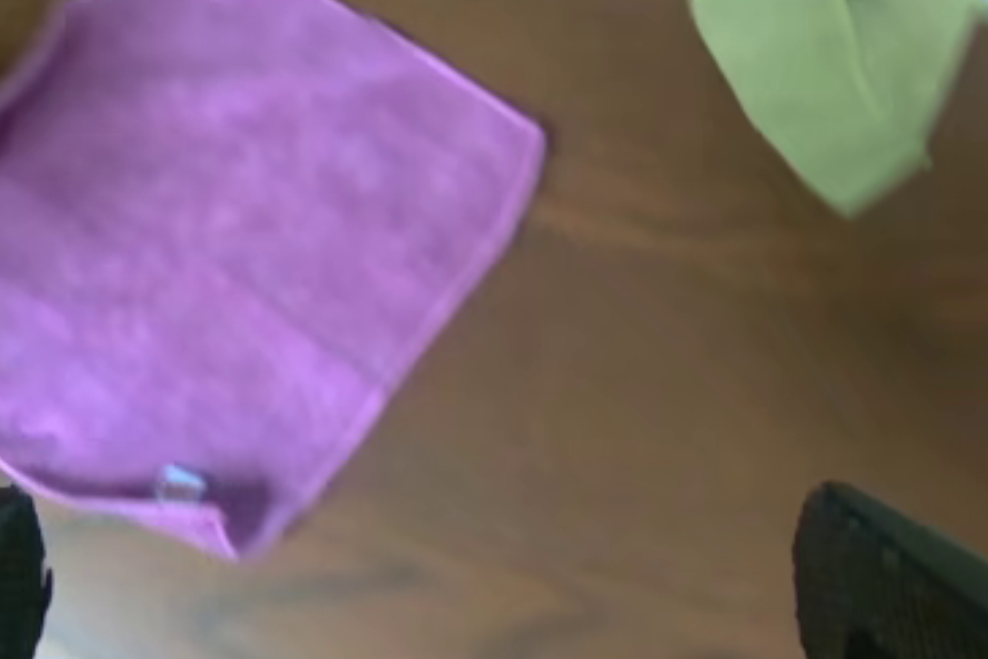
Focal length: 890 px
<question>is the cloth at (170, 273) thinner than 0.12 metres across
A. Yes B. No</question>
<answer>B. No</answer>
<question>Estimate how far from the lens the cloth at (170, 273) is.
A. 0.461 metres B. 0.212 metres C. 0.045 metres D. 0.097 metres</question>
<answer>A. 0.461 metres</answer>
